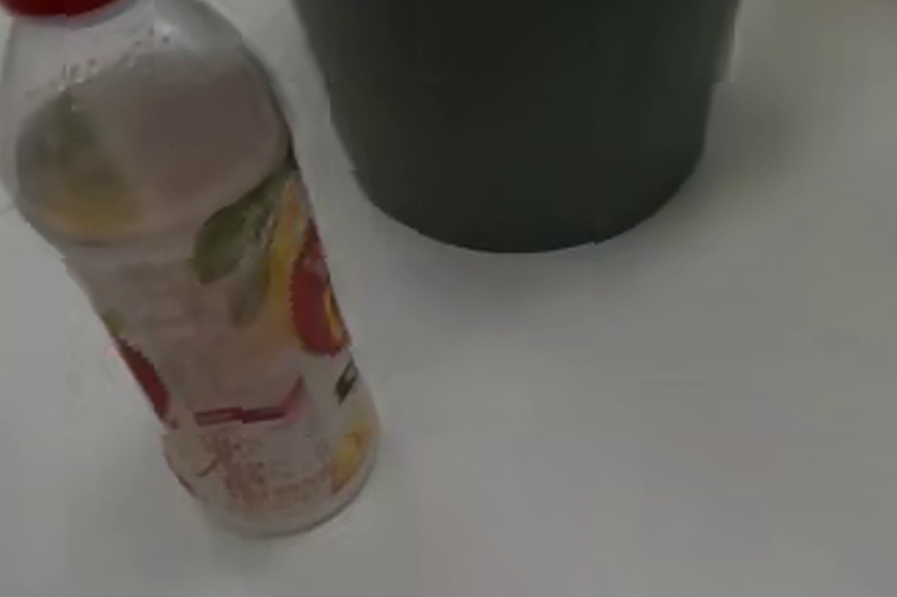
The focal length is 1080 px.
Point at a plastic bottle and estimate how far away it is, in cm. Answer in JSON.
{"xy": [144, 138], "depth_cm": 23.2}
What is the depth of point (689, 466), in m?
0.367
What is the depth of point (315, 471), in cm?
33.9
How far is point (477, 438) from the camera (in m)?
0.377
